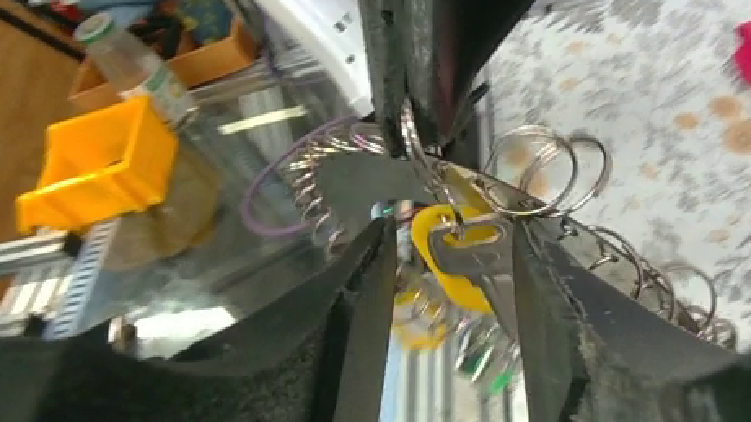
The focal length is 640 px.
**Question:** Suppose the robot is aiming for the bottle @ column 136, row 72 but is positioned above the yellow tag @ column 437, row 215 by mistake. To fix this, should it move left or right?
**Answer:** left

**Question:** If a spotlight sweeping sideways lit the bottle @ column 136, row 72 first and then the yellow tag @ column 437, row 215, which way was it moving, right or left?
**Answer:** right

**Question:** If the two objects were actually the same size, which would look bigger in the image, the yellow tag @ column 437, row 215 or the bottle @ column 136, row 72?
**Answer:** the yellow tag

